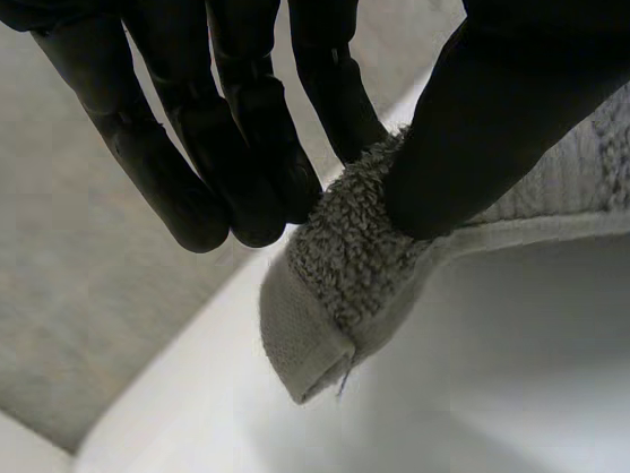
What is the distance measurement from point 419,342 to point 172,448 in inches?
9.36

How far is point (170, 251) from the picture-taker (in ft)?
1.755

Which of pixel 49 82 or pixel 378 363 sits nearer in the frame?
pixel 378 363

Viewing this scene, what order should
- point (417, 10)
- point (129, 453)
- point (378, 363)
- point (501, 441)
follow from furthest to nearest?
point (417, 10)
point (129, 453)
point (378, 363)
point (501, 441)

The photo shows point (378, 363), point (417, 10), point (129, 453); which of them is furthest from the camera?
point (417, 10)

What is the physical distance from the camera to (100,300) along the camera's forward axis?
0.505 metres

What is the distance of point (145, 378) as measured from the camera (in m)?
0.515

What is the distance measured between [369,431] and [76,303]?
0.395m

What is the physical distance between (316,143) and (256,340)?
30.3cm

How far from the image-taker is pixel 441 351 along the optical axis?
0.243m

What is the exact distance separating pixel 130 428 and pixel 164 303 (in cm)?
15.0

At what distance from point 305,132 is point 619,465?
20.05 inches

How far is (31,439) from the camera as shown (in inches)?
18.04

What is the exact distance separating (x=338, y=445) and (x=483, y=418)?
8.8 cm

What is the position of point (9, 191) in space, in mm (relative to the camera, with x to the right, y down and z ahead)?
(-318, -46, 454)

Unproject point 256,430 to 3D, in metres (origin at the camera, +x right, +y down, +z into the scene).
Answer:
(-0.042, 0.137, 0.307)

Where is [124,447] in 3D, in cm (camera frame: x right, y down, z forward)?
(-18.5, 20.5, 41.8)

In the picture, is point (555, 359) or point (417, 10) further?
point (417, 10)

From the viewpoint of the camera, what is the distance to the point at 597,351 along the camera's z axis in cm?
18.4

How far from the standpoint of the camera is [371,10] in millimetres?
628

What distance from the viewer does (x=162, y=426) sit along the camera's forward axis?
15.76 inches

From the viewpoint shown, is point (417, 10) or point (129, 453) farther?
point (417, 10)

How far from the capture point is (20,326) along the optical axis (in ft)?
1.544
